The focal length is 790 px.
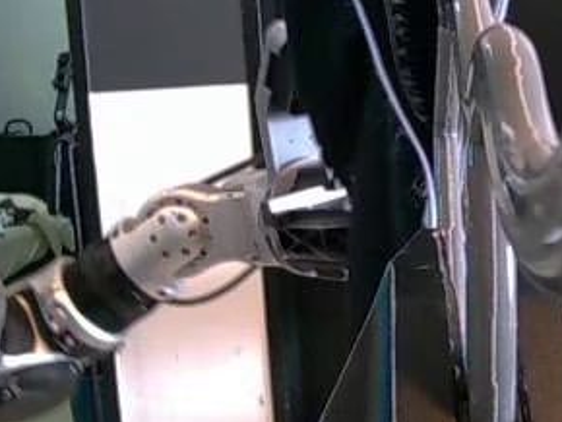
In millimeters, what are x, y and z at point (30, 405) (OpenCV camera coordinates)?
(-152, 119, 519)

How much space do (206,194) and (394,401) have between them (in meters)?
0.45

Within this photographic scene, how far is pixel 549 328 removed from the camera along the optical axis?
2.98 inches

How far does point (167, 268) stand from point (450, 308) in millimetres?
459

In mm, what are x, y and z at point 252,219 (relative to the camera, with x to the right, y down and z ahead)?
(-17, 5, 501)

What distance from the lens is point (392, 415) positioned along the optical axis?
6.8cm

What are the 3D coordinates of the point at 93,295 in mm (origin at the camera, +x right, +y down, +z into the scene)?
(-119, 53, 532)

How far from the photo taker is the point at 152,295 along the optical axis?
0.54m

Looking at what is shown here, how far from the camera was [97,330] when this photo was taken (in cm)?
53.7

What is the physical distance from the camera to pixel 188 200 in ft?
1.71

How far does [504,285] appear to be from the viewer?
0.07 metres

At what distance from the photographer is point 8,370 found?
0.50m

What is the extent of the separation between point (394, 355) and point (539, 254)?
1.7 cm

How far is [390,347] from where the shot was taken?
0.243 feet

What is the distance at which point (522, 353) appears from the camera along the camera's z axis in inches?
2.90
